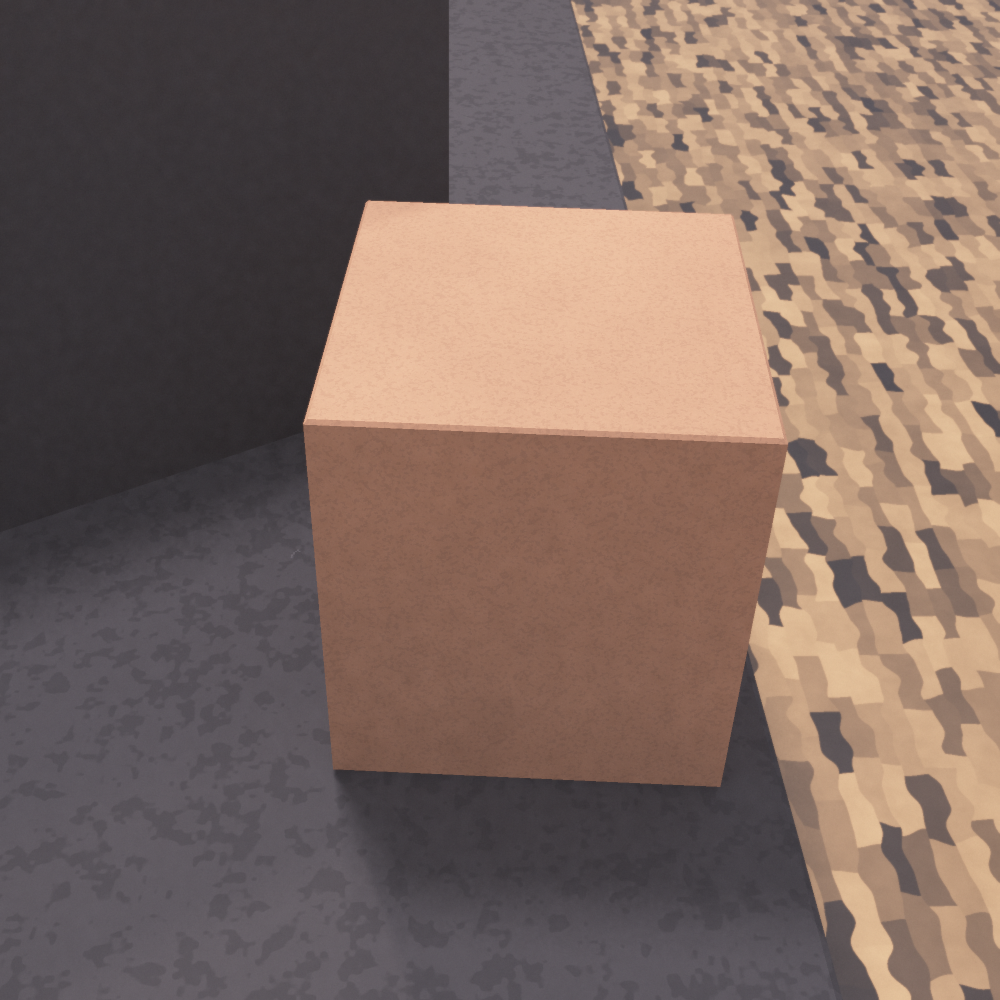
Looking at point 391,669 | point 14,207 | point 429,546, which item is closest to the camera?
point 429,546

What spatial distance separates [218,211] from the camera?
350 mm

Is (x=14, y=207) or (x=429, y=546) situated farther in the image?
(x=14, y=207)

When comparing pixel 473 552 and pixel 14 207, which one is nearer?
pixel 473 552

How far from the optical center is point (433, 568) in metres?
0.260

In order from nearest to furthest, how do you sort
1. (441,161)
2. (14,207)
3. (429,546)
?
(429,546), (14,207), (441,161)

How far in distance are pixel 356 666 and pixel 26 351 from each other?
0.449 ft

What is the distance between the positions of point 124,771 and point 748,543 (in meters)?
0.154

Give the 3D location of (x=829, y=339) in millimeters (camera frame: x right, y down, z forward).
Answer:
(590, -288, 2289)

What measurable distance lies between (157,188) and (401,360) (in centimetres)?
12.0

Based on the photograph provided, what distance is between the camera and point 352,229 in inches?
14.87

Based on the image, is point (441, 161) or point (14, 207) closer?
point (14, 207)

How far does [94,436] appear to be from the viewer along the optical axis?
0.366 meters

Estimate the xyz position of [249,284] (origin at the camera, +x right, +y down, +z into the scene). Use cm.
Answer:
(-7.2, -6.2, 36.8)

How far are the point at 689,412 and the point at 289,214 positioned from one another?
16.6 centimetres

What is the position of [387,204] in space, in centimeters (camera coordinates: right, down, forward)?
(-2.8, -7.2, 31.3)

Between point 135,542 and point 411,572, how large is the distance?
0.439ft

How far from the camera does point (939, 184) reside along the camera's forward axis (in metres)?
2.832

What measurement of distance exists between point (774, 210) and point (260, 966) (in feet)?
8.610

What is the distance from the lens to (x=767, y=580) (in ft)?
5.803

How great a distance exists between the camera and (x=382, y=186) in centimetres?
37.6

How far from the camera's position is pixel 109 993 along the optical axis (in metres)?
0.254

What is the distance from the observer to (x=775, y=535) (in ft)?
6.059
